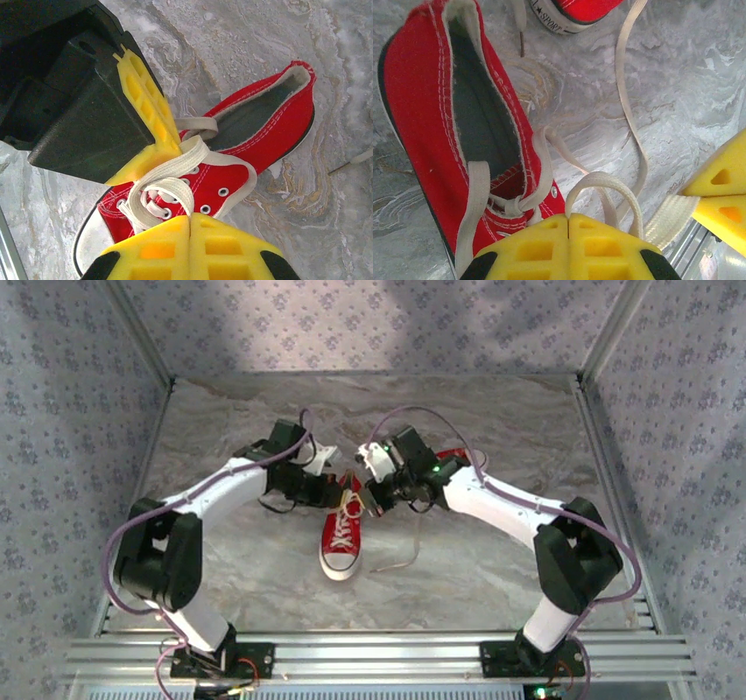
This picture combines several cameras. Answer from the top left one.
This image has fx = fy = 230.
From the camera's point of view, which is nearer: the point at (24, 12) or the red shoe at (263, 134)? point at (24, 12)
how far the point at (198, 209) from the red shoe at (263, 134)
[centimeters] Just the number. 7.5
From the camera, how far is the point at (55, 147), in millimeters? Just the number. 94
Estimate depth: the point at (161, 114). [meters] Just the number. 0.118
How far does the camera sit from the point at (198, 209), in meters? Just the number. 0.176
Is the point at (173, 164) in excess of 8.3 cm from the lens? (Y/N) Y
